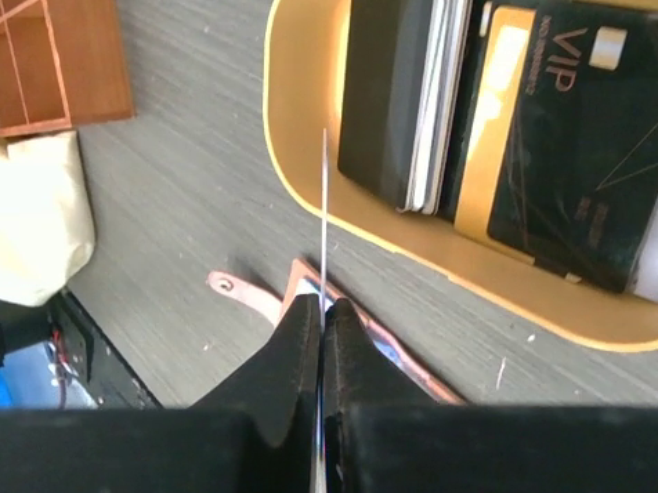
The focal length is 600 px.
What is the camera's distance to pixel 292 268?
0.338m

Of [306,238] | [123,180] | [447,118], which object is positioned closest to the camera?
[447,118]

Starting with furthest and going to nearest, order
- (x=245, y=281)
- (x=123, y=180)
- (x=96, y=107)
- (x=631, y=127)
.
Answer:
(x=123, y=180)
(x=96, y=107)
(x=245, y=281)
(x=631, y=127)

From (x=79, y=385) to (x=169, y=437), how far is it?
0.746m

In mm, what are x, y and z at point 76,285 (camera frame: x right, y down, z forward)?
(-269, 41, 639)

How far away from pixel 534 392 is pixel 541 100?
12.3 centimetres

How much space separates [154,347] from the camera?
52.7 cm

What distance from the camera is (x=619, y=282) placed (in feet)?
0.640

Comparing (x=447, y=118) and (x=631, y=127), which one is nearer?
(x=631, y=127)

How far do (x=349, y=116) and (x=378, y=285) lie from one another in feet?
0.284

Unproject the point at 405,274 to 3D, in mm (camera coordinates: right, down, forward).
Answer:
(37, 13, 285)

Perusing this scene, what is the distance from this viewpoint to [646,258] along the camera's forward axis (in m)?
0.187

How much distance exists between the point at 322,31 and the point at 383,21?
0.037 m

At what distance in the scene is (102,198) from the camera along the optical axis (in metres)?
0.526

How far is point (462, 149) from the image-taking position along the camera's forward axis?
0.750ft

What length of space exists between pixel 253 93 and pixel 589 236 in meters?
0.205

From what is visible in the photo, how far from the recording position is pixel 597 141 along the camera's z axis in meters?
0.188

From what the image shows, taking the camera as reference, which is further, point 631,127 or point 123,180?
point 123,180

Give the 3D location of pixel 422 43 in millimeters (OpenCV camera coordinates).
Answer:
(34, -74, 216)

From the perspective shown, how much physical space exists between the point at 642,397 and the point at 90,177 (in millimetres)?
473

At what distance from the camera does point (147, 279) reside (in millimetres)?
502

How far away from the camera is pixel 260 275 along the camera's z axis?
1.233ft

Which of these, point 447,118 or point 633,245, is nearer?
point 633,245
